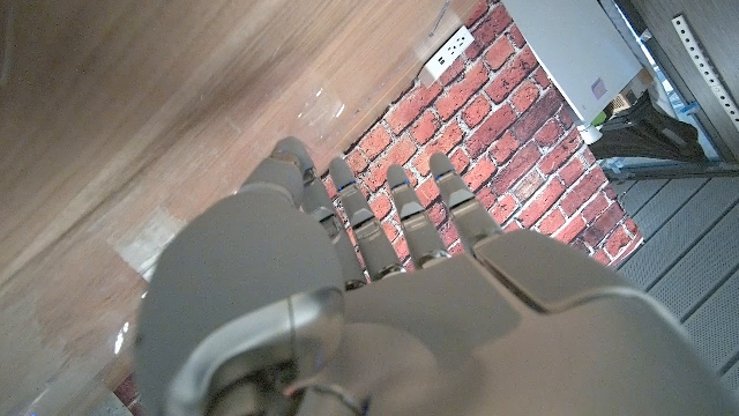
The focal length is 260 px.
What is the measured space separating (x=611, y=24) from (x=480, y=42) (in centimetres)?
133.3

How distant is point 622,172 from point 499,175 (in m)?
2.010

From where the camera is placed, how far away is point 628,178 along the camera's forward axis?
1.965 m

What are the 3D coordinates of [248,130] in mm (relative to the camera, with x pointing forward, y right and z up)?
(202, -91, 61)

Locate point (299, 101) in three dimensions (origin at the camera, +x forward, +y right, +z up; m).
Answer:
(0.234, -0.059, 0.095)

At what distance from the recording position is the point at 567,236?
2.738 feet

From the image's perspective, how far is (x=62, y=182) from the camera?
109 millimetres

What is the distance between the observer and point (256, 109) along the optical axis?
18.7 cm

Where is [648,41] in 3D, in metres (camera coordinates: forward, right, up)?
(1.368, 1.512, 0.847)

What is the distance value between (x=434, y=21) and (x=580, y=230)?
0.803m

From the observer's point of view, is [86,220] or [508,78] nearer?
[86,220]

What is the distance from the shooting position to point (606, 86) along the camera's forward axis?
1.460 metres

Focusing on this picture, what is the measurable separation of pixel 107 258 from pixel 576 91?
1990 millimetres

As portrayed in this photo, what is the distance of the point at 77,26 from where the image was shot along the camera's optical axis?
0.248 ft

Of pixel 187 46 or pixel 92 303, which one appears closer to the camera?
pixel 187 46

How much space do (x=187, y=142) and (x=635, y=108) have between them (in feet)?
7.386

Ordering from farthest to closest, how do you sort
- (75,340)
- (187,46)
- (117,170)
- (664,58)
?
1. (664,58)
2. (75,340)
3. (117,170)
4. (187,46)

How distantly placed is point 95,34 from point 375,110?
22.66 inches

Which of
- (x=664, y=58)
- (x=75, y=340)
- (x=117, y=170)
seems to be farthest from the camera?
(x=664, y=58)

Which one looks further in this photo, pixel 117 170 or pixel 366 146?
pixel 366 146

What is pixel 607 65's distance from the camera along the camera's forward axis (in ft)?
4.739

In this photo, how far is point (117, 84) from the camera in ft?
0.318

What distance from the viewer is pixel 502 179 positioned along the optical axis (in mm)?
789
